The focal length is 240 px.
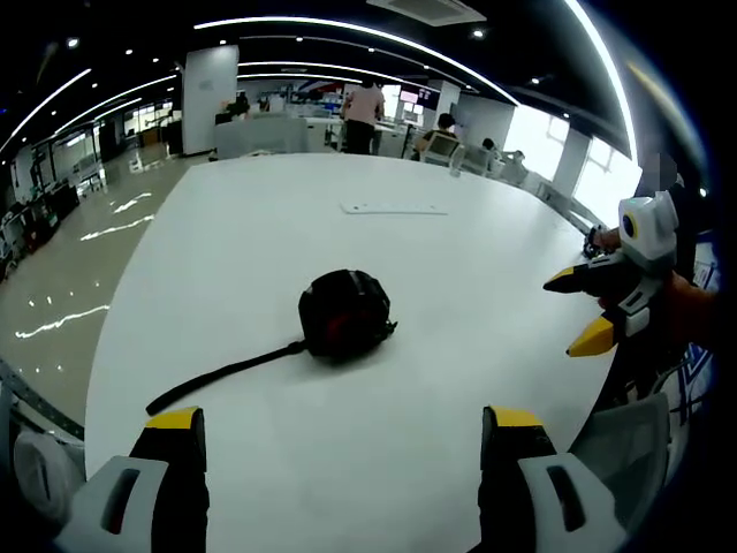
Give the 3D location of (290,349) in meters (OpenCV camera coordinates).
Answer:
(-0.067, 0.060, 0.244)

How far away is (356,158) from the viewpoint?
0.900 meters

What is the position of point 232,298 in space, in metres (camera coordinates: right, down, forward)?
(-0.154, 0.009, 0.281)

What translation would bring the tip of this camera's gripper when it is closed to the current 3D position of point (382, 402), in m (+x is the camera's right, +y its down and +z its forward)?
(0.024, 0.049, 0.103)

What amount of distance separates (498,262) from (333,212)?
0.370m

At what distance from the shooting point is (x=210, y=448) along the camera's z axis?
0.153 meters

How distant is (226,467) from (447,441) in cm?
20.5

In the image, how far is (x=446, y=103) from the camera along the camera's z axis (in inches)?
151.78

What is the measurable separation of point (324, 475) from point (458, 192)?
3.015ft

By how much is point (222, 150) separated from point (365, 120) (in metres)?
2.469

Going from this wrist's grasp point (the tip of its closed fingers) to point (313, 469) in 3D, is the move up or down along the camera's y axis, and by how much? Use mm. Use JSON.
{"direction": "down", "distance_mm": 90}

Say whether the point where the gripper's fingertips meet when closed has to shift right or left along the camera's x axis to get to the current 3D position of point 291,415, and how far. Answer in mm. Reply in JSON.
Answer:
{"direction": "left", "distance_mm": 60}

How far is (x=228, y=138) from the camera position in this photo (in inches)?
30.80

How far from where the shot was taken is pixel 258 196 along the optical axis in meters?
0.504

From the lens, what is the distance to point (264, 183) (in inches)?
22.33

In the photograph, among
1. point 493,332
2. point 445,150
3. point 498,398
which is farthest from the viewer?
point 445,150

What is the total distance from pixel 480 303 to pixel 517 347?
0.093 m

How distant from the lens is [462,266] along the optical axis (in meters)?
0.416

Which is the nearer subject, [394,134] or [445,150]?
[445,150]

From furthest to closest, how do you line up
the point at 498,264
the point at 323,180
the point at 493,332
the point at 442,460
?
the point at 323,180 > the point at 498,264 > the point at 493,332 > the point at 442,460

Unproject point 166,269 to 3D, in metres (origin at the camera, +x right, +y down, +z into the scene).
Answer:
(-0.292, -0.035, 0.295)

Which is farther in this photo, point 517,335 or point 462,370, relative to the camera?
point 517,335

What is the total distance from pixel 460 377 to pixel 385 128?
12.464 ft

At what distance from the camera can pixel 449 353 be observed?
0.896 feet

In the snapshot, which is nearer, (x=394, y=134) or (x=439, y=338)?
(x=439, y=338)

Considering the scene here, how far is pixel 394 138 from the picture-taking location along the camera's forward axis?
3.196 m

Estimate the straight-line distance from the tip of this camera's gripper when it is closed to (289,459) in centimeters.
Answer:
11.3
